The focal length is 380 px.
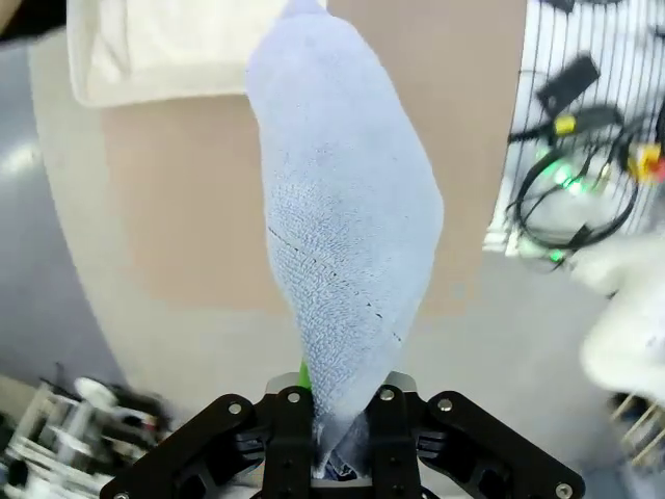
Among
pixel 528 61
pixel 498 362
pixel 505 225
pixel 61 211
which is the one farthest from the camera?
pixel 498 362

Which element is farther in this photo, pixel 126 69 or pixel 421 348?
pixel 421 348

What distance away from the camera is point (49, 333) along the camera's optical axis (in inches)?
81.54

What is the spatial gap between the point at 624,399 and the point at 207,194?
3.417m

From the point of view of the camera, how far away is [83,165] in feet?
4.609

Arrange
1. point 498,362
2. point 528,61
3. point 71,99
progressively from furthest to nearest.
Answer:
point 498,362 → point 71,99 → point 528,61

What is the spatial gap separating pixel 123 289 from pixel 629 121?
2.138 metres

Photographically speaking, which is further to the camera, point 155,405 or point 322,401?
point 155,405

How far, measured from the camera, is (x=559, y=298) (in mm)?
1740

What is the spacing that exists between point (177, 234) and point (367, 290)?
0.524 meters

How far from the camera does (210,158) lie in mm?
506

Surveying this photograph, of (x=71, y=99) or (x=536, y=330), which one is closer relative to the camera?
(x=71, y=99)

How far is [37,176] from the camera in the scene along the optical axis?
1.444 meters

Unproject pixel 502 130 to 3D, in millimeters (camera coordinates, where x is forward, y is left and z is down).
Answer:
(468, -238, -172)

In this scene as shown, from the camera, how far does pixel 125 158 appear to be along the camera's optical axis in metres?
0.505

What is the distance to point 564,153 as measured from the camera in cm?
59.0

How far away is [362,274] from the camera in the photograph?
0.126m

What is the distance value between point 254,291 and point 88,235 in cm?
145.3

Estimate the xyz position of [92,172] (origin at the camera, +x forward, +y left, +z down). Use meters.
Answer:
(1.422, 1.066, -0.365)

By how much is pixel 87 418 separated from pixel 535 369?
3142 millimetres

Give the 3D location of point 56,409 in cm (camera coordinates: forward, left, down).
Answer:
(235.0, 229.3, 129.5)

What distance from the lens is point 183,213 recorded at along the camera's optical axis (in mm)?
555

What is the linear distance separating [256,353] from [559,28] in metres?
1.938
